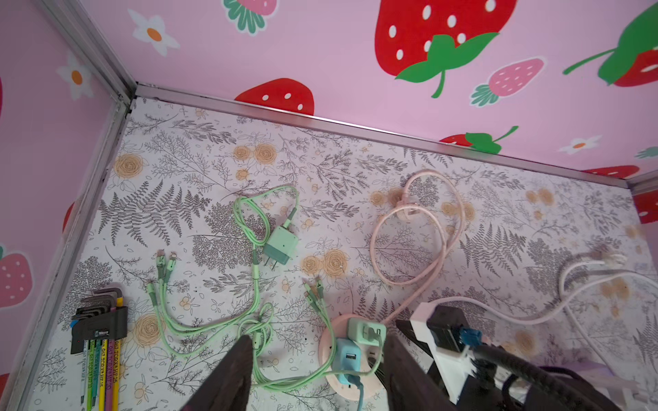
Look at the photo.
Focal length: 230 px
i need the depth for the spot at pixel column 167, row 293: 0.327 metres
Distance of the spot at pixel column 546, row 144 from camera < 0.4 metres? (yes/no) no
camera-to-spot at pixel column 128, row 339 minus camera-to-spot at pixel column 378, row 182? -0.130 metres
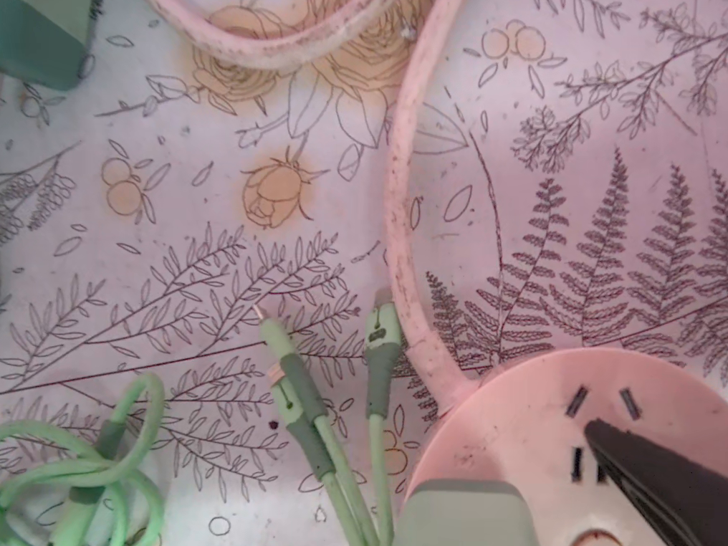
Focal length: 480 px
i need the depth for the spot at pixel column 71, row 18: 0.161 metres
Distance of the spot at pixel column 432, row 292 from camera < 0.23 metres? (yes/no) yes
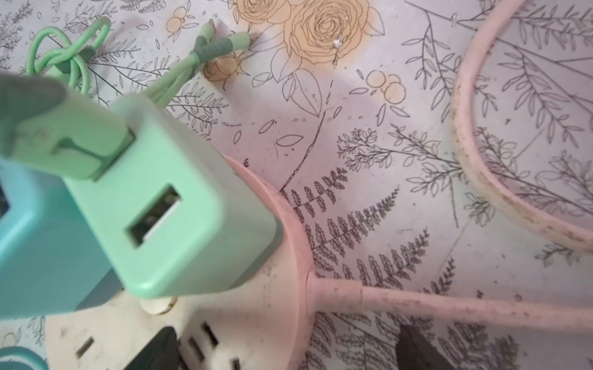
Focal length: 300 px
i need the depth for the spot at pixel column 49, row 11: 0.198 metres
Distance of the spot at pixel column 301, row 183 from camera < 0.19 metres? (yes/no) yes
